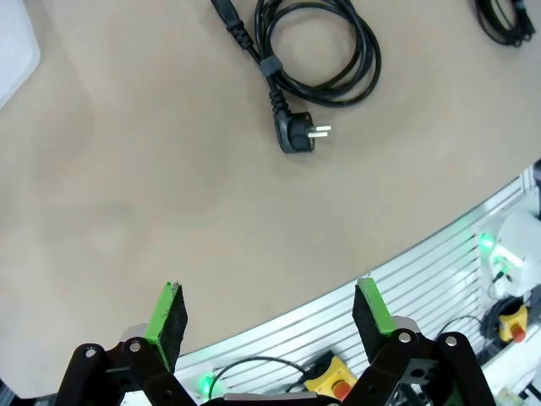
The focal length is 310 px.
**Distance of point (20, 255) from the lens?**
About 27.1 centimetres

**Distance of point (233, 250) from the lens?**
About 30.8 centimetres

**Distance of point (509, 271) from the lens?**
About 51.0 centimetres

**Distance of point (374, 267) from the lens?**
About 34.1 centimetres

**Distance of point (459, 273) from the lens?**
About 55.5 centimetres

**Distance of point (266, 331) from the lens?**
About 51.3 centimetres

